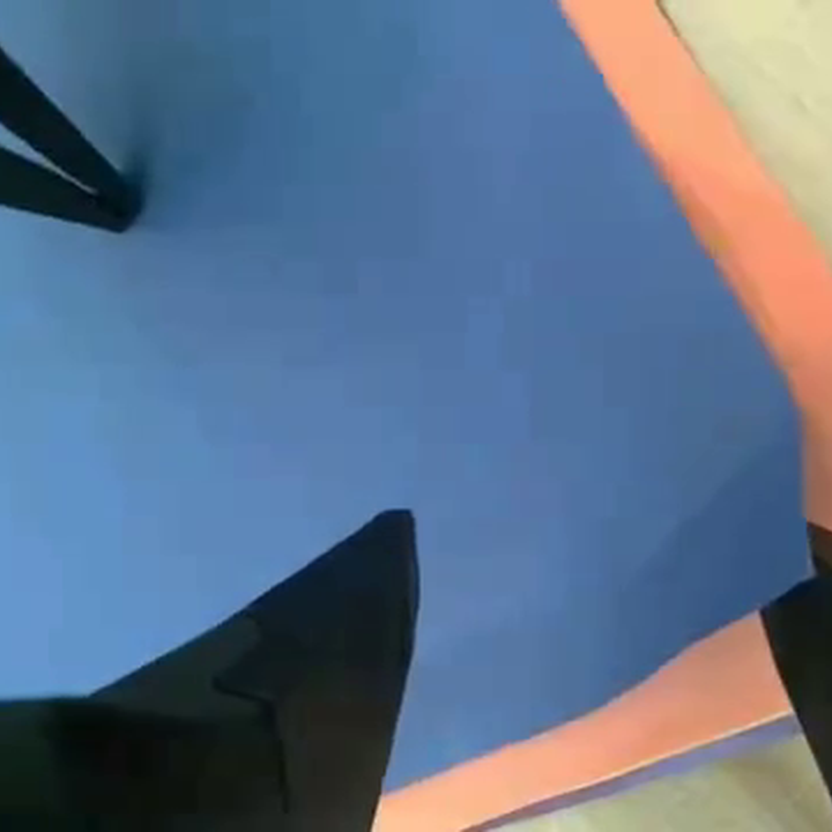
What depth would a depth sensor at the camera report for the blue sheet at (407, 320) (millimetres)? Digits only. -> 145
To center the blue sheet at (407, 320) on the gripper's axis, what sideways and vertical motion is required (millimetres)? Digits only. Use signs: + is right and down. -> -34, -23
